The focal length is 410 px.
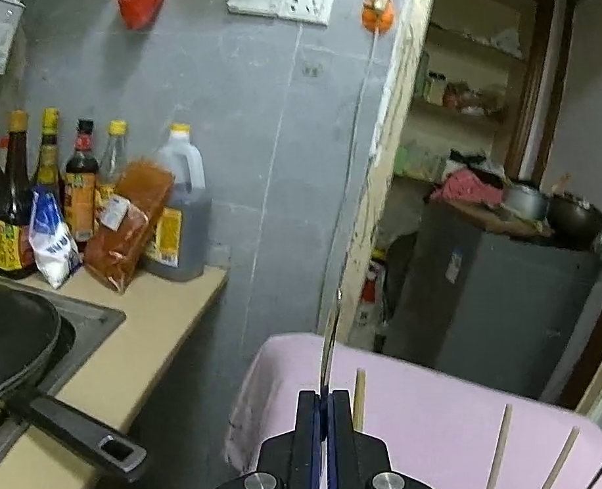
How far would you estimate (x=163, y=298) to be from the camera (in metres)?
0.590

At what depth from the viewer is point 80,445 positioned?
0.235 m

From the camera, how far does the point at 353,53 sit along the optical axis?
626mm

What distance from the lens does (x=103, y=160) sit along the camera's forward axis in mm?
675

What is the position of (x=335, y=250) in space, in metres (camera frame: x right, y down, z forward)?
(0.062, 0.010, 0.727)

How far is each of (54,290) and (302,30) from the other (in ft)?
1.893

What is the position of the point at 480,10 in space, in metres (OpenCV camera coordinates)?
(0.902, -1.262, 1.712)

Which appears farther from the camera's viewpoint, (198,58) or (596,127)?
(596,127)

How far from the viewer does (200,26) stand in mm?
624

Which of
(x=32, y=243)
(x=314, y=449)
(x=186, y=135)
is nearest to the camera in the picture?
(x=314, y=449)

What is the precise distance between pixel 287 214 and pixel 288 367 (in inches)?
12.24

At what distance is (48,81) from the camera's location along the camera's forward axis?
65.7 centimetres

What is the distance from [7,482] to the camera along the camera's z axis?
8.93 inches

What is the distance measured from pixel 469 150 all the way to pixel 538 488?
1879 mm

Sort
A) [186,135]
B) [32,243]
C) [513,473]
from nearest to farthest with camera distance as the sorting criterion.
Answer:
[513,473] → [32,243] → [186,135]

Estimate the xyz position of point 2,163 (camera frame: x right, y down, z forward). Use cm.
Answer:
(-49.9, -15.5, 53.6)

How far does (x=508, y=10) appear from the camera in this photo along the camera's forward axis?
169.0 cm

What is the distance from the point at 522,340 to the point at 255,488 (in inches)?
51.66

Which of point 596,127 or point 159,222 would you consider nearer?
point 159,222

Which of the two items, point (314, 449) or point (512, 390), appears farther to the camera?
point (512, 390)

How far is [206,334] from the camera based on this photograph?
2.584ft

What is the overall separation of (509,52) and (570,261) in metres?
1.213

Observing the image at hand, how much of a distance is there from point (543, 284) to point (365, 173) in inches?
30.68
